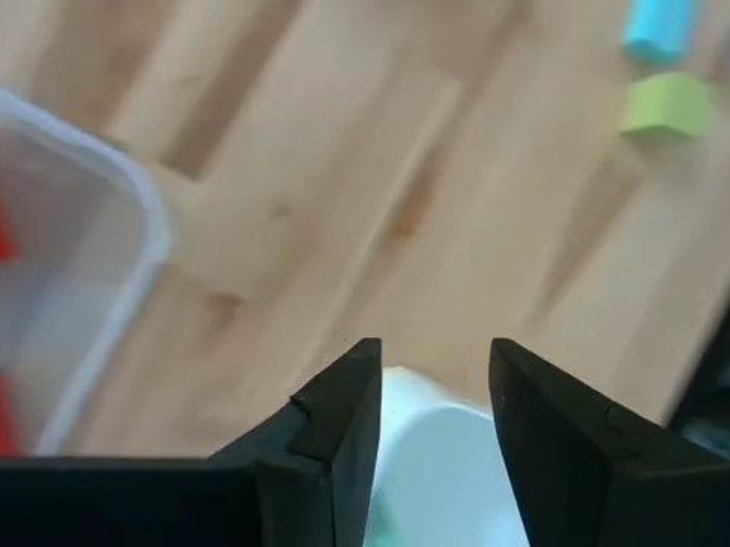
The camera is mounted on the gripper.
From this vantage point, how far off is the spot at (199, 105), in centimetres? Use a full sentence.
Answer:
The camera sees the spot at (199, 105) at a depth of 23.2 cm.
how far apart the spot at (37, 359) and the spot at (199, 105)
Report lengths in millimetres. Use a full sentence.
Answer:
Measured point to point, the spot at (37, 359) and the spot at (199, 105) are 136 mm apart.
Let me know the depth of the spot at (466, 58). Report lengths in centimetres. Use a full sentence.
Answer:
The camera is separated from the spot at (466, 58) by 25.7 cm.
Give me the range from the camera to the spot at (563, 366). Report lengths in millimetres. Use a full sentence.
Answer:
The camera sees the spot at (563, 366) at a depth of 290 mm.
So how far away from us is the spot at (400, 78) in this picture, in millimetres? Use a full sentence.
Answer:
The spot at (400, 78) sits 251 mm from the camera.
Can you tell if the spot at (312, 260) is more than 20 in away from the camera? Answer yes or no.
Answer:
No.
